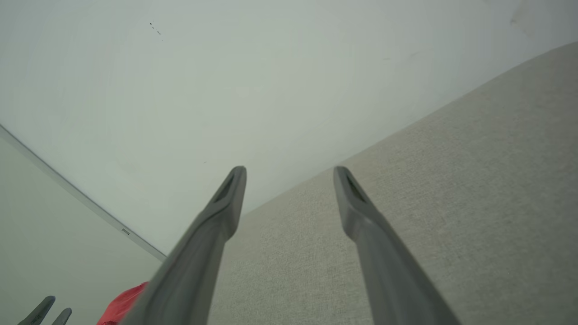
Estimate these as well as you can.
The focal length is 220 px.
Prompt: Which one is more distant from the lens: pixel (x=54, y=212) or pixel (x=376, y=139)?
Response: pixel (x=54, y=212)

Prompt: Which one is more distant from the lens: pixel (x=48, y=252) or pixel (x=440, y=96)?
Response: pixel (x=48, y=252)

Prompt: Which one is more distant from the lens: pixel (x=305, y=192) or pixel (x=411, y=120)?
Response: pixel (x=411, y=120)

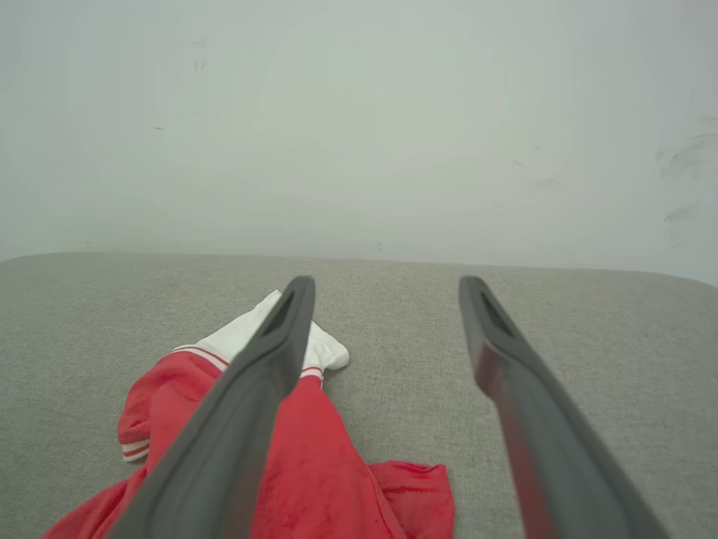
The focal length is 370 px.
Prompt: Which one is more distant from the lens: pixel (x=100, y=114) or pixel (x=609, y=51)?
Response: pixel (x=100, y=114)

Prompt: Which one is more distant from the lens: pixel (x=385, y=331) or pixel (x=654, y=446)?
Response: pixel (x=385, y=331)

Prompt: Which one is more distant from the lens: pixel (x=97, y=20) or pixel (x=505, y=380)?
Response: pixel (x=97, y=20)

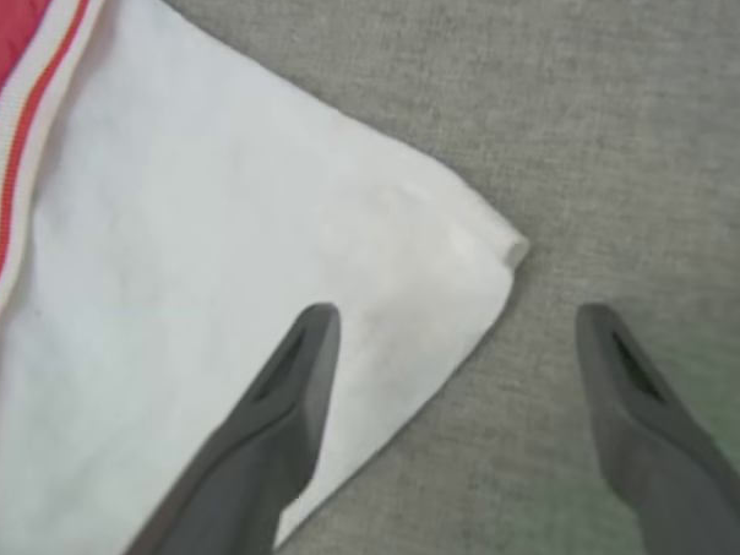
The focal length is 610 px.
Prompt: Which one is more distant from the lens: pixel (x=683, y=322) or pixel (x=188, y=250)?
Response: pixel (x=188, y=250)

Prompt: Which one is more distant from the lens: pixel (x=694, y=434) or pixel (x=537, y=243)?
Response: pixel (x=537, y=243)

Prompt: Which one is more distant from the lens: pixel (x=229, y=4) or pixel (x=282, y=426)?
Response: pixel (x=229, y=4)

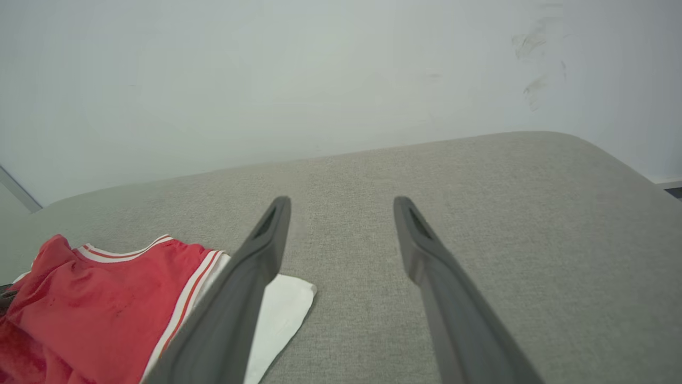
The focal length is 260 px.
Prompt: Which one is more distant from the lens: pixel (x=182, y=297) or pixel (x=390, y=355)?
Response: pixel (x=182, y=297)

